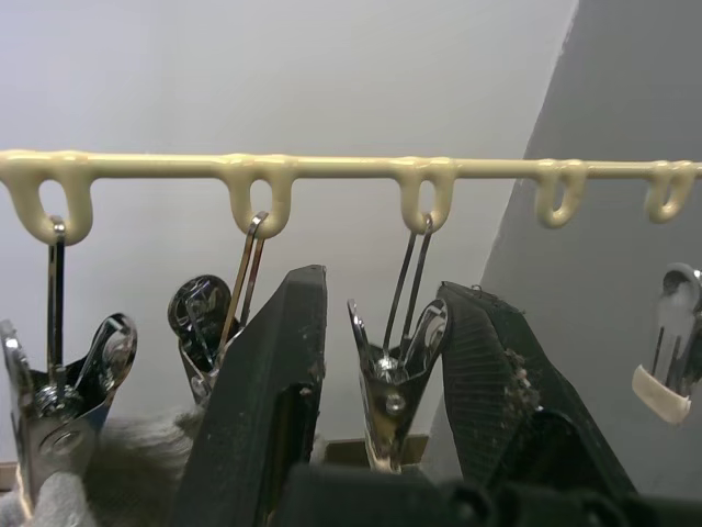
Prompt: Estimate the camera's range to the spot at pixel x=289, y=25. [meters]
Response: 0.602 meters

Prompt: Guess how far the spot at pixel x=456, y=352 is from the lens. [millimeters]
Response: 85 millimeters

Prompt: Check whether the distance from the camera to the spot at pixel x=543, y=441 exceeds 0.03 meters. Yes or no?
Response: yes

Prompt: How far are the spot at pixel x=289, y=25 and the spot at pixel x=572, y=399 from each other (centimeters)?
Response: 65.4 centimeters

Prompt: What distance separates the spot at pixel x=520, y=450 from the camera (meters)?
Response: 0.065 meters

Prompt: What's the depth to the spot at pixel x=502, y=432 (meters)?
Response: 0.067 meters

